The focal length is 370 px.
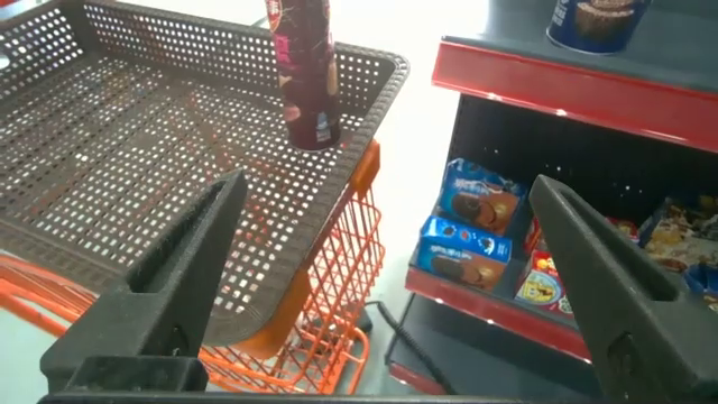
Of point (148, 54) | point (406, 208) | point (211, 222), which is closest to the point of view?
point (211, 222)

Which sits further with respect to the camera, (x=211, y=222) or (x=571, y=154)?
(x=571, y=154)

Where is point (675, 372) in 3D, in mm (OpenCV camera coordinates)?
(59, 31, 68)

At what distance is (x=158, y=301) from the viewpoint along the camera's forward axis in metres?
0.076

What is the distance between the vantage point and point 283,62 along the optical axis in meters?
0.334

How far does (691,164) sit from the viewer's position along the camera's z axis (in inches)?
21.05

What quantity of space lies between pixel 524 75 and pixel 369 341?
856 millimetres

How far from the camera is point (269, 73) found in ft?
1.587

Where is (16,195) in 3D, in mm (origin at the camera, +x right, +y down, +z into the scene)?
(-368, -12, 386)

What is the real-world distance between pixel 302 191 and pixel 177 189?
135 millimetres

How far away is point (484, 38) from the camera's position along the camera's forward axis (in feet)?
1.063

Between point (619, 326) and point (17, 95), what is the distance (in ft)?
2.295

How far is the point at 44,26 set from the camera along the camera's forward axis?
516mm

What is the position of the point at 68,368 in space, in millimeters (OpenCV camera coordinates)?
(-51, 28, 63)

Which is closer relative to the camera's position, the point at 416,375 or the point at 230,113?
the point at 230,113

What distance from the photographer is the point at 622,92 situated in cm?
29.4

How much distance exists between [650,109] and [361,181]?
0.856ft

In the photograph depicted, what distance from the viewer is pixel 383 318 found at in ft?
3.443

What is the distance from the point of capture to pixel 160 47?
52.5cm

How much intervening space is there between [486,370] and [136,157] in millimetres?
894

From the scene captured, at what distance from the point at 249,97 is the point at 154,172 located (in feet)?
0.536

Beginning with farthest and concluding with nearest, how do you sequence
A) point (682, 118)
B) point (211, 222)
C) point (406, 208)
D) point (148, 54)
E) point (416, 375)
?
point (406, 208)
point (416, 375)
point (148, 54)
point (682, 118)
point (211, 222)

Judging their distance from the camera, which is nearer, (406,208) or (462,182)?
(462,182)
